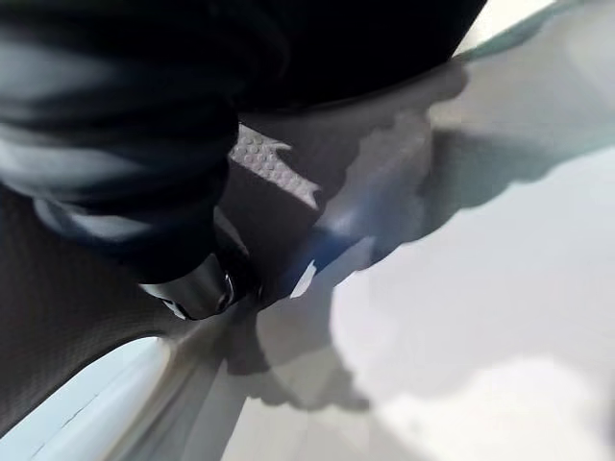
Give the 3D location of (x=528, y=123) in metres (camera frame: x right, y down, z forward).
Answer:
(0.109, -0.057, 0.141)

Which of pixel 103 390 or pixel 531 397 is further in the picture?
pixel 103 390

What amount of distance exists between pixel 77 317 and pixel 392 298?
0.10 metres

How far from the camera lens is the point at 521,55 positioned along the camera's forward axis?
0.511ft

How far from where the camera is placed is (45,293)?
74 millimetres

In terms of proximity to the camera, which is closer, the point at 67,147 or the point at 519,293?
the point at 67,147

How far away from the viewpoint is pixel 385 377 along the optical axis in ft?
0.34

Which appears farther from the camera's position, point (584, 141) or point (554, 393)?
point (584, 141)

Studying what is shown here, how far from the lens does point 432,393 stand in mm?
98

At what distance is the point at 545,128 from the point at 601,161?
2.9cm

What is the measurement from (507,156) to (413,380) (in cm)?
10.7

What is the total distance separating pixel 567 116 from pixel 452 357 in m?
0.12

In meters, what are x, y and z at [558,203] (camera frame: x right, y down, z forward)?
(0.102, -0.016, 0.117)

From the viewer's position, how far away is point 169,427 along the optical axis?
0.387 ft

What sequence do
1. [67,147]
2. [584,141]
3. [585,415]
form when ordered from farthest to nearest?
[584,141] → [585,415] → [67,147]

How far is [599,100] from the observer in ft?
0.44

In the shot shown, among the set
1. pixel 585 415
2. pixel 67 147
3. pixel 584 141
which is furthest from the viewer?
pixel 584 141

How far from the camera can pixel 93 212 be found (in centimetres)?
6.2

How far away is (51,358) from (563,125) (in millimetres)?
215

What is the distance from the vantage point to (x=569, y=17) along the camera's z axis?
0.15m

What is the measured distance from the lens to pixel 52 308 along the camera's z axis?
0.253ft

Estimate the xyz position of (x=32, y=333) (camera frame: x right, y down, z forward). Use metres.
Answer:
(-0.070, 0.024, 0.081)
